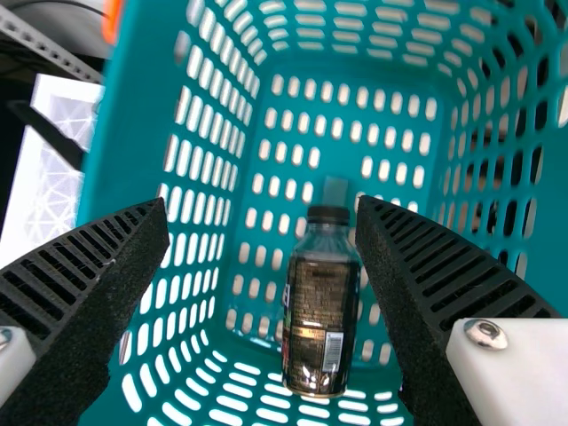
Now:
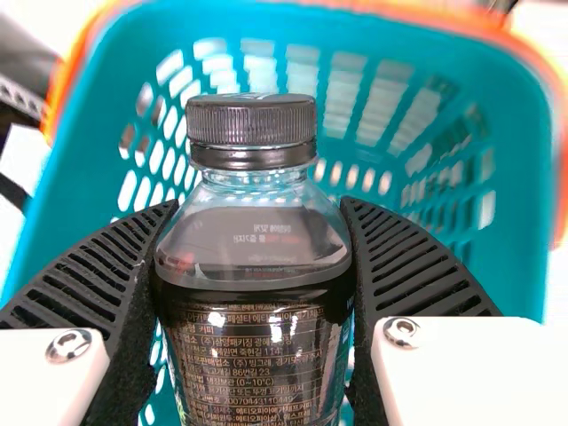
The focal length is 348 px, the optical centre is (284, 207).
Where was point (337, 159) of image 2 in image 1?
[381, 87]
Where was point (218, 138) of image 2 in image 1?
moved
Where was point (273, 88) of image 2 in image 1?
[322, 9]
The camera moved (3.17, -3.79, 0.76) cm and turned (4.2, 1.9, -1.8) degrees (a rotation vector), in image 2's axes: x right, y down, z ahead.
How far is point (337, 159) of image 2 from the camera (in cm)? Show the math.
Match in image 1: (381, 87)
Lens distortion: small
Corrected for the turn = (381, 87) rotated by (-4.2, -1.9, 1.8) degrees = (370, 119)
Shift in y = 119 - 159 = -40 px
Pixels from centre = 119 - 207 = -88 px
Depth = (focal length * move down - pixels from centre * move ahead) / shift = (348 * (-3.79) - (-88) * 0.76) / (-40) = (-1318.92 - (-66.88)) / (-40) = -1252.04 / (-40) = 31.3 cm
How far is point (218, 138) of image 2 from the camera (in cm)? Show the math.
Match in image 1: it moved, so can't triangulate
Estimated depth: about 9.1 cm
